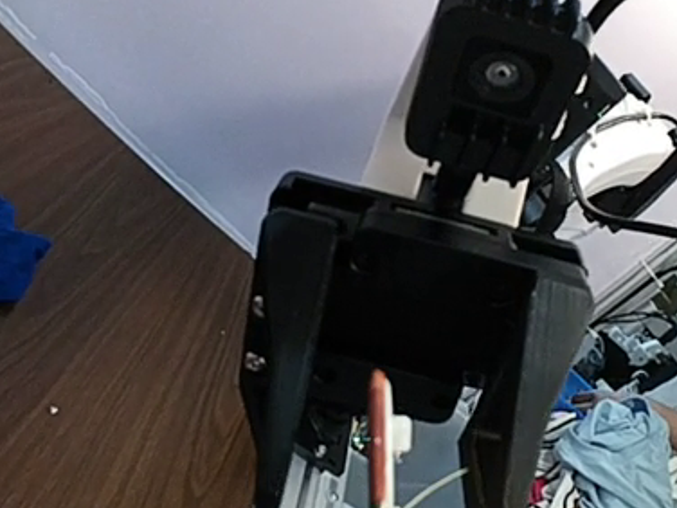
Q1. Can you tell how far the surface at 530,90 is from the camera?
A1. 13.3 centimetres

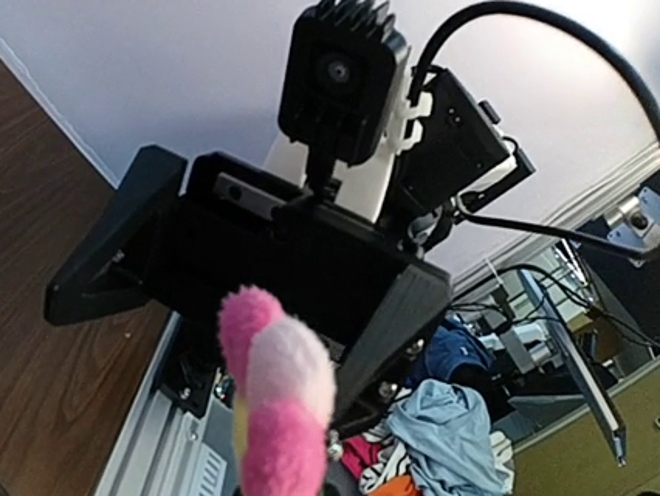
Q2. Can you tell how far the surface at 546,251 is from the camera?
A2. 80.2 centimetres

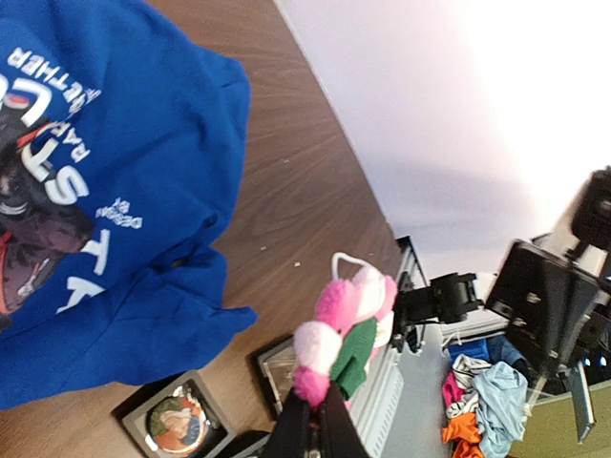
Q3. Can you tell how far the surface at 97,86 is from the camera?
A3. 17.8 centimetres

